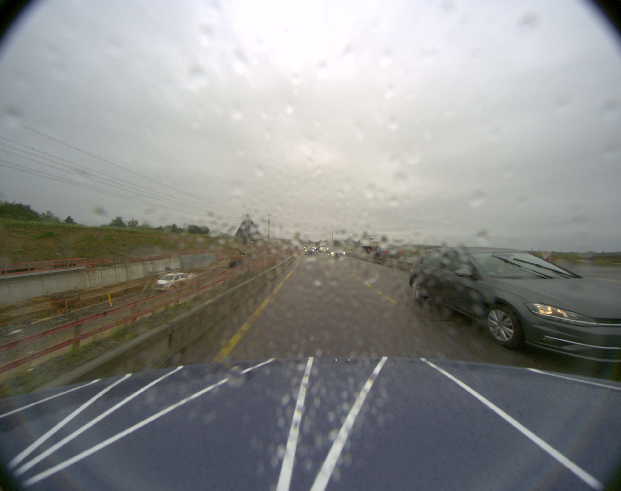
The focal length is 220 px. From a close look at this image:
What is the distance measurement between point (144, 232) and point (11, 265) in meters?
30.3

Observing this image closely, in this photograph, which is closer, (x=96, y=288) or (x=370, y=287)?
(x=370, y=287)

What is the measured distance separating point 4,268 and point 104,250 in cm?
1287

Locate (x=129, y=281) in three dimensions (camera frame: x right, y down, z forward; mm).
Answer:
(-29017, 5246, 34686)

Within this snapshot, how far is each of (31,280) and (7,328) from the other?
1259 centimetres

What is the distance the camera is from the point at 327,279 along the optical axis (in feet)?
35.5

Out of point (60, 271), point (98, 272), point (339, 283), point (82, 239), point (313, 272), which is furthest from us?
point (82, 239)

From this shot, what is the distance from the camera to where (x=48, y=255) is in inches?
1101

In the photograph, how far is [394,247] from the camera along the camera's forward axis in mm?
20715

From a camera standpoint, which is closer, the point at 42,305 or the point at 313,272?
the point at 313,272

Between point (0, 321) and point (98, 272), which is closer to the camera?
point (0, 321)

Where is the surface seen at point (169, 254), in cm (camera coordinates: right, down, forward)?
(-3167, 136, 4851)

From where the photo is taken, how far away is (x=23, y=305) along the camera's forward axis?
836 inches

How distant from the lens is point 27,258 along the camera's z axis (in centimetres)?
2581

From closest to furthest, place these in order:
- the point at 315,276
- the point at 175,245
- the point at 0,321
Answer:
the point at 315,276 → the point at 0,321 → the point at 175,245

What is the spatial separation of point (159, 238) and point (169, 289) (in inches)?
1430

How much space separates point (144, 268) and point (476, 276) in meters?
46.9

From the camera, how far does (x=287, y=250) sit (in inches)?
1941

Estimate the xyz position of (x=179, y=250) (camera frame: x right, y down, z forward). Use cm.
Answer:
(-3231, 65, 5307)

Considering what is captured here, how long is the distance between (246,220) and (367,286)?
607 cm

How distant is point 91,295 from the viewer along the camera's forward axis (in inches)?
914

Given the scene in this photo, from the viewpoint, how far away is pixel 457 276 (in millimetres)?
5495

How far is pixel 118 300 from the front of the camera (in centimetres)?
2052
